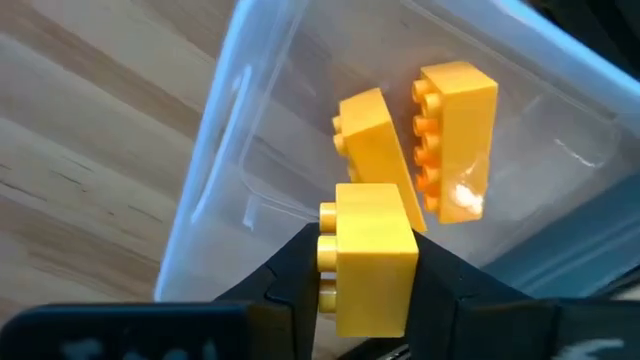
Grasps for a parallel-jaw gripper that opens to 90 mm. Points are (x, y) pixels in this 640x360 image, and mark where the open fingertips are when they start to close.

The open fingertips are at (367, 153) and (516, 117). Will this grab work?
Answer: Yes

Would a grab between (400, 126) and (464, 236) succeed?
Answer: No

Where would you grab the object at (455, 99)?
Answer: [[370, 146], [511, 117]]

